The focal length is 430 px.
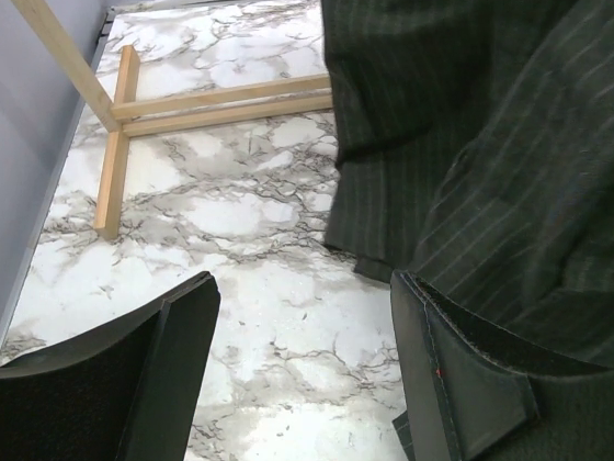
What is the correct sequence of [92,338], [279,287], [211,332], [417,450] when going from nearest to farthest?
[92,338], [417,450], [211,332], [279,287]

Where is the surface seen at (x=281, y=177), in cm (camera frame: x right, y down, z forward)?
(-2.7, -5.6, 45.1)

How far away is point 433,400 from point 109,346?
0.224 ft

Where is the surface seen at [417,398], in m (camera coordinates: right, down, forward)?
(0.029, 0.044, 0.110)

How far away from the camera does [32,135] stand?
494mm

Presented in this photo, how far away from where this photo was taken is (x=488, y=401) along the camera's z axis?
63 millimetres

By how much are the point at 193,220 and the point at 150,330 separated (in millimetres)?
354

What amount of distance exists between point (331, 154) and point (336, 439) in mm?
274

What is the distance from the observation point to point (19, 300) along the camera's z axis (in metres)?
0.418

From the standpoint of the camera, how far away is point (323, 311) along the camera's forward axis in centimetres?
37.6

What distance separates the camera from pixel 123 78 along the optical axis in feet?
1.732

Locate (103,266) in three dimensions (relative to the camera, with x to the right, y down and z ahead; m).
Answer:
(-0.197, 0.035, 0.424)

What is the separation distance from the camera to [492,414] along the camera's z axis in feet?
0.202

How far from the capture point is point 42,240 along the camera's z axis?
1.470ft

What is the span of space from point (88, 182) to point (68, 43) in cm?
14.6

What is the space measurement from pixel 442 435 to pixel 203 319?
0.074 m

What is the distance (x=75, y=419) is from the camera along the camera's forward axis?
0.211ft

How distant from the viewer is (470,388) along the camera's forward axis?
70mm

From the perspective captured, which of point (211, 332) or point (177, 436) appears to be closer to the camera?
point (177, 436)

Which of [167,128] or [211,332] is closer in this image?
[211,332]

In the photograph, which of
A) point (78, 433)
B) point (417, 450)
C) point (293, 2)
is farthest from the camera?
point (293, 2)

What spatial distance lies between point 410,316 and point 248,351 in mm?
274
